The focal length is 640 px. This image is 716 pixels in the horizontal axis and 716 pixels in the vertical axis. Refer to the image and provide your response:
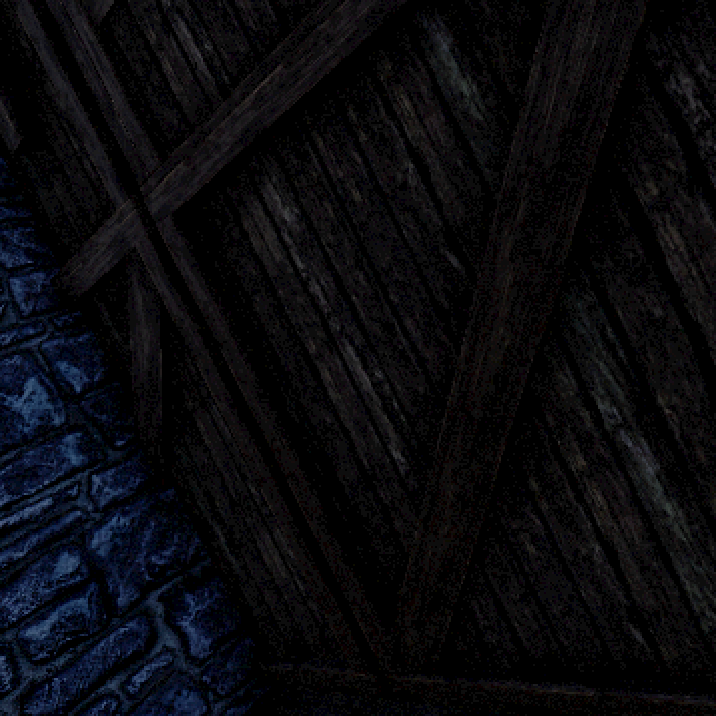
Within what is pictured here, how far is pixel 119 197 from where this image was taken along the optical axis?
12.0 feet

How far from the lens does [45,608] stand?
13.8 ft

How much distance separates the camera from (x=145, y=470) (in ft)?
15.4

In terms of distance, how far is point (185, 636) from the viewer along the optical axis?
4616 millimetres

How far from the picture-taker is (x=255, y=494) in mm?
4074

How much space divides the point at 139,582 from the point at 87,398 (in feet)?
3.96

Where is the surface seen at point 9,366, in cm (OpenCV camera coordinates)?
(-204, 0, 437)

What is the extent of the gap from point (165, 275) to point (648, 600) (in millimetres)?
2802

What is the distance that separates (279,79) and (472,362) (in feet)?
4.42

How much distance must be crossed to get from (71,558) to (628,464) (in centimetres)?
344

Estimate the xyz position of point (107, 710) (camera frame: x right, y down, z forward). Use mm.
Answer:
(-1358, 1971, 4287)

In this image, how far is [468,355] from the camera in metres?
2.44

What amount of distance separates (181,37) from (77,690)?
3.61 m

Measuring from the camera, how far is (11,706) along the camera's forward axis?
4041 mm

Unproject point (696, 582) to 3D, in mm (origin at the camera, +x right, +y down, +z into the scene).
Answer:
(1221, 794, 2222)

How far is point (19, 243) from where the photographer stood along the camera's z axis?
4.55m

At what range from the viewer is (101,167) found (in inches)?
144
